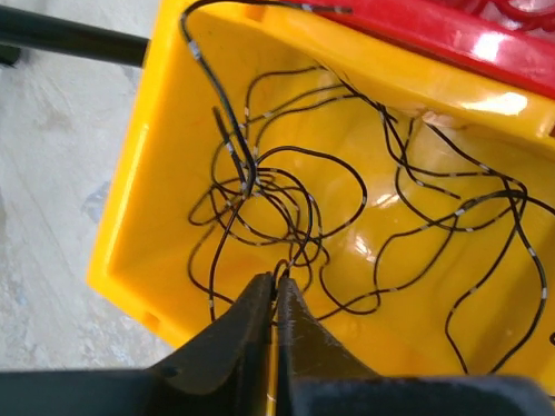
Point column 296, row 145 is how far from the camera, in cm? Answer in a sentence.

Point column 296, row 145 sits about 20.3 cm away.

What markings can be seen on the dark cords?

The dark cords have small pale marks spaced along their length.

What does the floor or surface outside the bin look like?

It is a pale grey surface with a mottled, slightly stained look.

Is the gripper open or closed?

The gripper looks closed, with its dark fingertips nearly together around part of a cord.

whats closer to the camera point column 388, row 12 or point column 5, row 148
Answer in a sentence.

The nearer one is point column 388, row 12.

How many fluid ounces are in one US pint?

16 fluid ounces

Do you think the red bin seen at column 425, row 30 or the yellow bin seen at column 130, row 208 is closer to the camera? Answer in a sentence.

I'd say the red bin.

